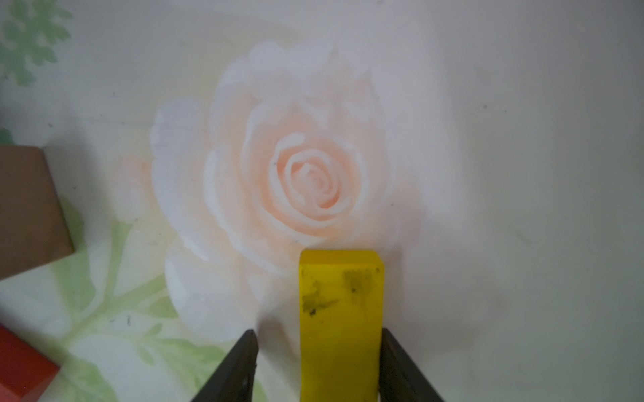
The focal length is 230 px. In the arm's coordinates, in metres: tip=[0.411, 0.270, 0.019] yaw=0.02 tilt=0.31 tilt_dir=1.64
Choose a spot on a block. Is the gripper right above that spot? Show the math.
Block: at (341, 313)
Where the gripper would land: (317, 338)
Offset right in the image: about 0.008 m
Offset up in the image: about 0.018 m
Image right, in the arm's axes = (cos(yaw), sin(yaw)) = (cos(0.02), sin(0.02)) = (1.000, 0.020)
Image up, in the arm's axes = (-sin(yaw), cos(yaw)) = (-0.020, 1.000)
Move = offset right * image right + offset up * image up = 0.008 * (1.000, 0.020) + 0.018 * (-0.020, 1.000) = (0.008, 0.018) m
New position = tip + move = (0.411, 0.270) + (0.008, 0.018) = (0.419, 0.288) m
Length of the move = sqrt(0.008^2 + 0.018^2) = 0.01970 m
Lined up (within 0.02 m)? 0.01970 < 0.02, so yes
